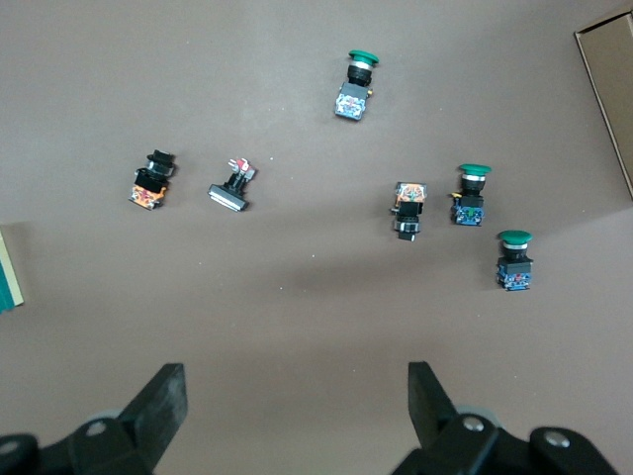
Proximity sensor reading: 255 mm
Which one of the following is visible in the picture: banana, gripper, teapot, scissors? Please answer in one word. Gripper
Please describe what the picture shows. The picture shows several small switch-like electrical components, some with green caps, scattered on a plain grey-brown surface, with two black gripper fingers at the bottom edge and parts of other objects at the left and right edges.
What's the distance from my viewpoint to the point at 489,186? Roughly 51.7 cm.
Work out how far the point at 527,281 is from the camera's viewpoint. Its depth is about 51.8 cm.
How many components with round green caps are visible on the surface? Three components
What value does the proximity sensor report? 255 mm
